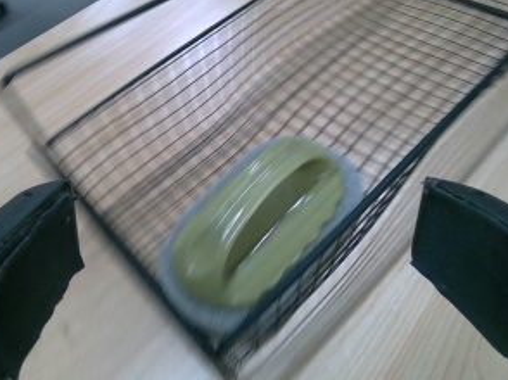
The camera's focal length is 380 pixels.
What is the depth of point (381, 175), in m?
0.249
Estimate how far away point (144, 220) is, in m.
0.259
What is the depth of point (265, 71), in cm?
32.3
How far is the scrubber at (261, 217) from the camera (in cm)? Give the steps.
Physical size: about 12.5 cm
Opposite edges: (174, 305), (330, 149)
Apparent size = sqrt((330 - 174)^2 + (305 - 149)^2) = 221 px
Distance = focal length * physical size / apparent size = 380 * 12.5 / 221 = 21.5 cm
